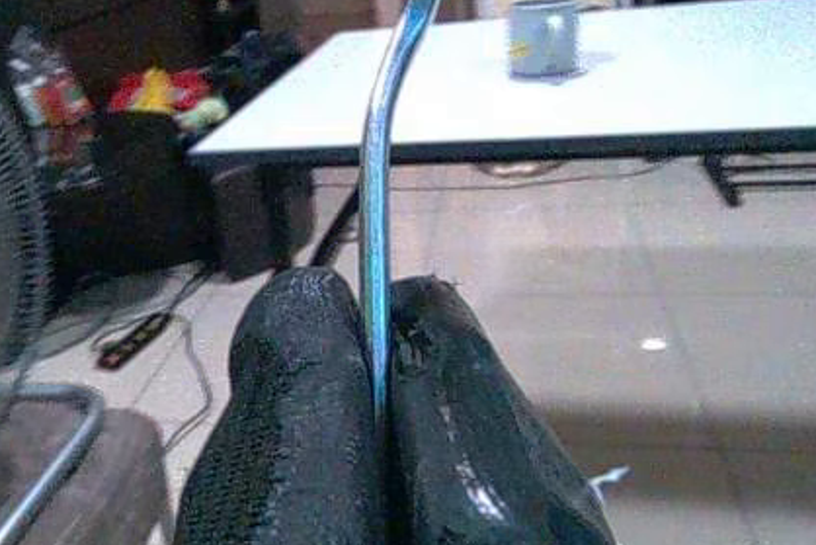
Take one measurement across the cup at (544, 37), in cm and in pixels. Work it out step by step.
True size ≈ 6.8 cm
Edge pixels: (510, 37), (576, 37)
Apparent size = 576 − 510 = 66 px
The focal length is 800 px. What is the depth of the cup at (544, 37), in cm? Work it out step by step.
Depth = focal length × true size / apparent size = 800 × 6.8 / 66 = 82.4 cm
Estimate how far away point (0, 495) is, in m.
0.73
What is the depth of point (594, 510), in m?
0.06
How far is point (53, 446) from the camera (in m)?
0.78
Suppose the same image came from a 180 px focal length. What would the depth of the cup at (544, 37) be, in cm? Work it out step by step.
Depth = focal length × true size / apparent size = 180 × 6.8 / 66 = 18.5 cm
